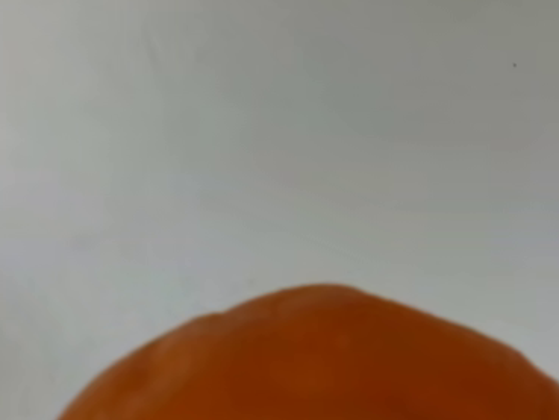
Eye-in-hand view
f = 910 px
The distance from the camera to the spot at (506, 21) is 22.8 cm.
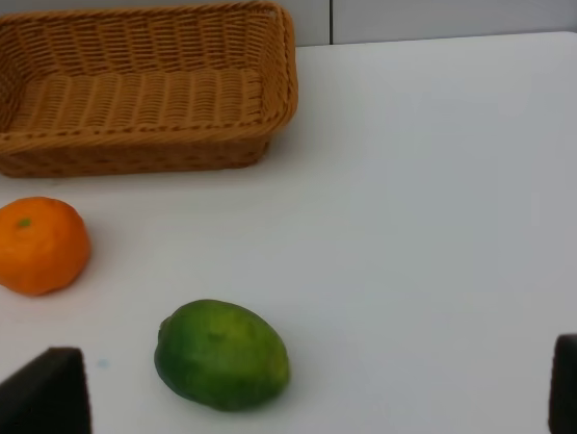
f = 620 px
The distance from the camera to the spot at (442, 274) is 46.6 cm.
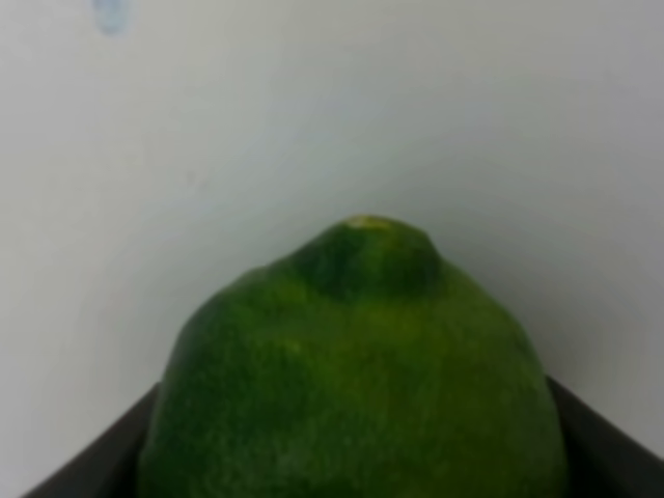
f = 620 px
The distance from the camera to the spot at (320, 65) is 12.3 cm.
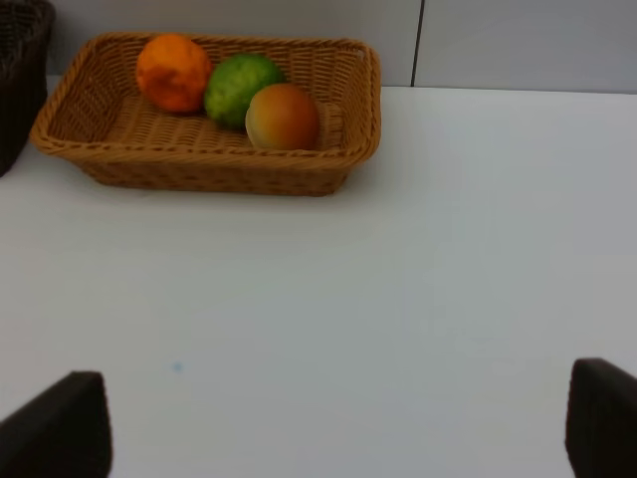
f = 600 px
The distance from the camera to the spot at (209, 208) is 54.7 cm.
